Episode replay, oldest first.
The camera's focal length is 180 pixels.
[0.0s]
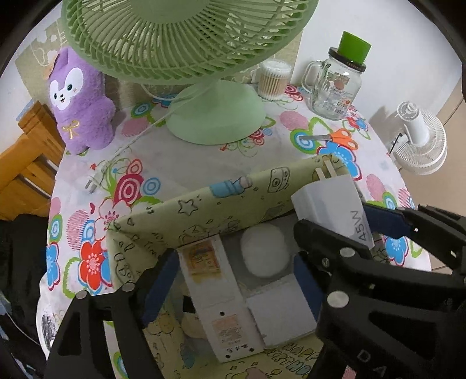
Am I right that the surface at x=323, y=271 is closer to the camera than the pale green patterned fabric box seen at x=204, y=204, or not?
Yes
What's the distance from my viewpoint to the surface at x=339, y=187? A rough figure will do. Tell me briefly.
The depth is 10 cm.
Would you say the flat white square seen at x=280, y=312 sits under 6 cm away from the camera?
No
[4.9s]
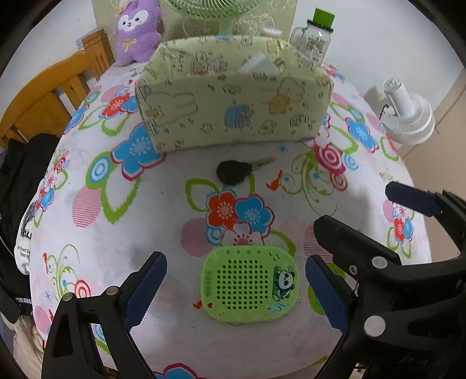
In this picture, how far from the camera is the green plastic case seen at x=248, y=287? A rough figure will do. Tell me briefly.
About 15 cm.
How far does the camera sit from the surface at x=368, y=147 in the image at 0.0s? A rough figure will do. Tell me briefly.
It's 28 cm away.
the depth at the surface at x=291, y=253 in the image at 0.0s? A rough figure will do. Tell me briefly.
Looks like 18 cm.
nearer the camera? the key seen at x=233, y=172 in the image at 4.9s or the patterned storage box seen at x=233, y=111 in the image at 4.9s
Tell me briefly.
The patterned storage box is closer to the camera.
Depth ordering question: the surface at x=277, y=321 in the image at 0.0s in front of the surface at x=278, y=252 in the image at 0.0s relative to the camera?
Yes
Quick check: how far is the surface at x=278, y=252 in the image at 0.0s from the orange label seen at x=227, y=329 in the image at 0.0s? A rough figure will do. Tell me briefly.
It's about 10 cm.
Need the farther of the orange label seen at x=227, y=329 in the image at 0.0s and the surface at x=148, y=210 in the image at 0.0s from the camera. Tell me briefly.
Looks like the orange label seen at x=227, y=329 in the image at 0.0s.
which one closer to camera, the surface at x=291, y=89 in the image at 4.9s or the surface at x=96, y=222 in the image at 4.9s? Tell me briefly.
The nearer one is the surface at x=291, y=89 in the image at 4.9s.
